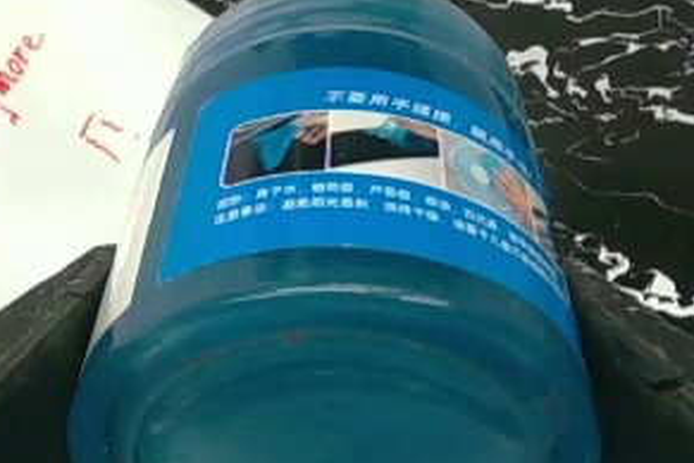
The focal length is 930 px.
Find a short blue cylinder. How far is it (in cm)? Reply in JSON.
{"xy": [335, 404], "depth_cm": 10.2}
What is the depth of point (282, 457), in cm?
10.7
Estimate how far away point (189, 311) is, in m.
0.097
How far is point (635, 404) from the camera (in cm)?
10.7
